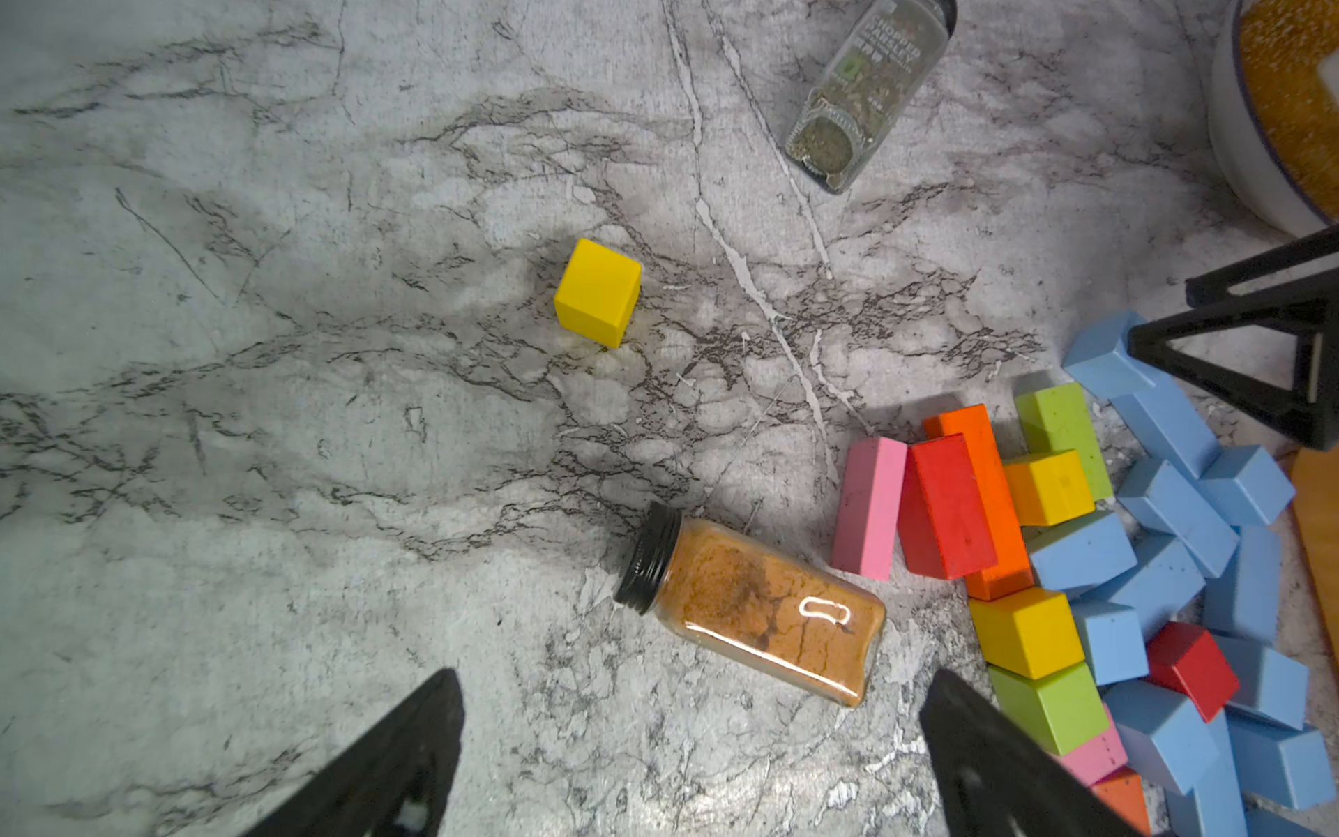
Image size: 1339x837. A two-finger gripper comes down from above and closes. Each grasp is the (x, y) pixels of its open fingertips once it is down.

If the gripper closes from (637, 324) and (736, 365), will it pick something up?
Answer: No

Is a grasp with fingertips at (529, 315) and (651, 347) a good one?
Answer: Yes

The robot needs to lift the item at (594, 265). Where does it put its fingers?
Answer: [[547, 280], [650, 328]]

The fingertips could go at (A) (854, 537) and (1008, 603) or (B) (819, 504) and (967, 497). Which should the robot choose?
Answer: B

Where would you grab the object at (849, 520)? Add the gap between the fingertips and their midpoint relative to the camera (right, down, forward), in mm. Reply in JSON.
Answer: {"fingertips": [[880, 422], [918, 597]], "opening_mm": 81, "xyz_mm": [106, 38, 231]}

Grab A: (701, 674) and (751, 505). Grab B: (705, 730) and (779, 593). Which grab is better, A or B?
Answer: A

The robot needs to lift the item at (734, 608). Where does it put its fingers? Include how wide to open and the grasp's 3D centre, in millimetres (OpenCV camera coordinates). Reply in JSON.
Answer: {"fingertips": [[710, 670], [762, 518]], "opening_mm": 65, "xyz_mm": [24, 68, 207]}

